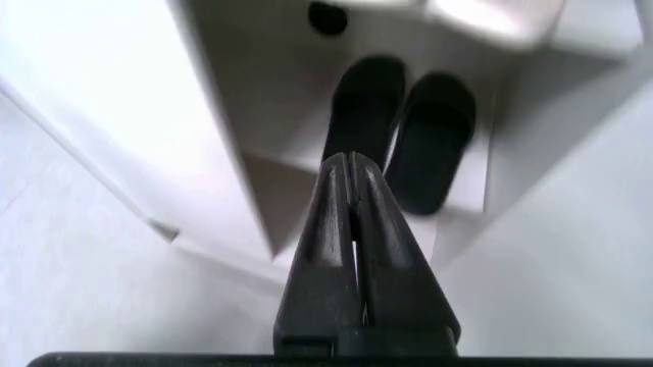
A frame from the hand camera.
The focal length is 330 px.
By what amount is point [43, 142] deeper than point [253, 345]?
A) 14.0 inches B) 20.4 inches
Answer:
A
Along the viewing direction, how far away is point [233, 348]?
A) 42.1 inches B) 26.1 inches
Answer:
B
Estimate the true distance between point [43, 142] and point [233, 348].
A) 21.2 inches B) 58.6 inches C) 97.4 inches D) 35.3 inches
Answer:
D
